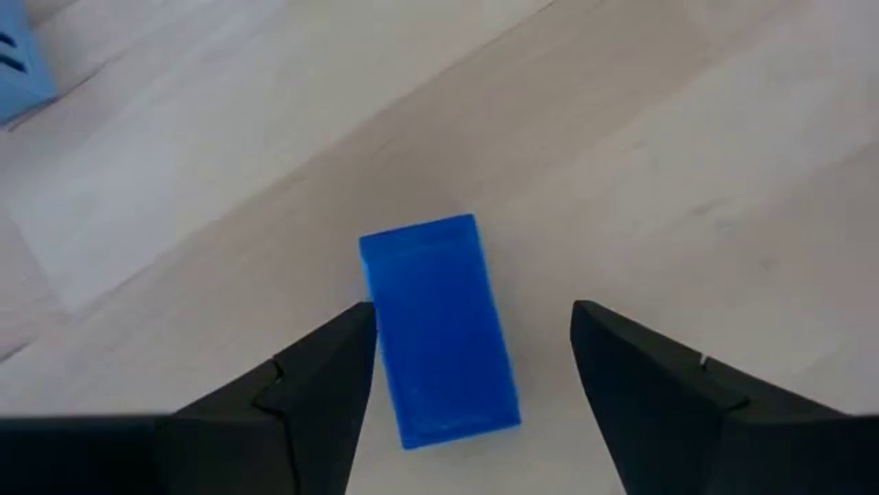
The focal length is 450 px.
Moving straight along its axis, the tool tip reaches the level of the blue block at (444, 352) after 1.3 cm.
